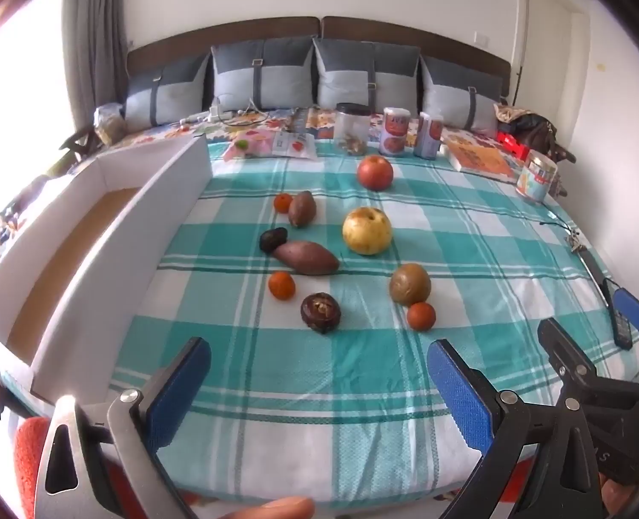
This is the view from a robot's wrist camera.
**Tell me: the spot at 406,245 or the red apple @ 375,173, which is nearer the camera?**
The spot at 406,245

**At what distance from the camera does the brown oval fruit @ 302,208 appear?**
36.6 centimeters

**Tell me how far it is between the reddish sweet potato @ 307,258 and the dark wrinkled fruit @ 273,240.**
5.8 centimeters

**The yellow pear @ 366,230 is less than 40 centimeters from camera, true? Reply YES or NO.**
YES

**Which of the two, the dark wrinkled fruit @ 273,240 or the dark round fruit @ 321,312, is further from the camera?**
The dark wrinkled fruit

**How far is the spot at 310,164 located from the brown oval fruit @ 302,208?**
22.2 centimeters

